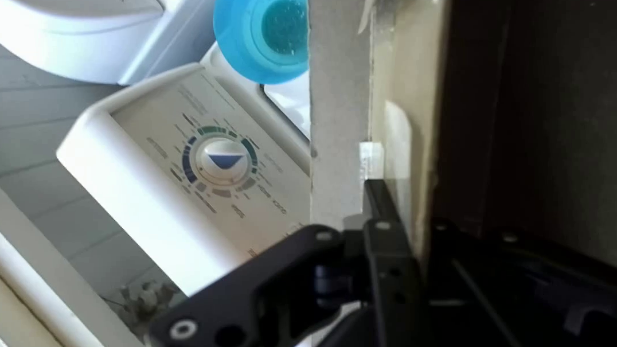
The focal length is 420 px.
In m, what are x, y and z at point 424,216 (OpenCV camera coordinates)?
(0.031, 0.012, 0.114)

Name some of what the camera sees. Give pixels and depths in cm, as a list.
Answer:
- box (338, 92): 19.0 cm

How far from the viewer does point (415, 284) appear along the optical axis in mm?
94

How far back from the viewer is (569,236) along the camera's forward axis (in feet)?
0.642

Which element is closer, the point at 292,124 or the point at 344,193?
the point at 344,193

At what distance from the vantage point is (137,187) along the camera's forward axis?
446 millimetres

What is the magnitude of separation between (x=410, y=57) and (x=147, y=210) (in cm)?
39.0

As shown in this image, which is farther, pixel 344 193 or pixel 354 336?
pixel 344 193

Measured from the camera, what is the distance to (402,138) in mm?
133

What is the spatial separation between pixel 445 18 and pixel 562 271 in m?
0.069

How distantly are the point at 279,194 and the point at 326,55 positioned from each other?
345 mm

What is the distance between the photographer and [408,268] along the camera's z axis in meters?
0.099

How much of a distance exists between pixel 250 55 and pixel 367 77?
0.267m

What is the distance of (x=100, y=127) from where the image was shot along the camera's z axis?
45.0cm

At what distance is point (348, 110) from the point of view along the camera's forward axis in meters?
0.192

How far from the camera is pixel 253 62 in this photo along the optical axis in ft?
1.393

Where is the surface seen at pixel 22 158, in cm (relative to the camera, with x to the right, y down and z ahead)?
(-48.2, -2.5, 70.7)

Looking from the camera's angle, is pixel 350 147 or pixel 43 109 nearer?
pixel 350 147
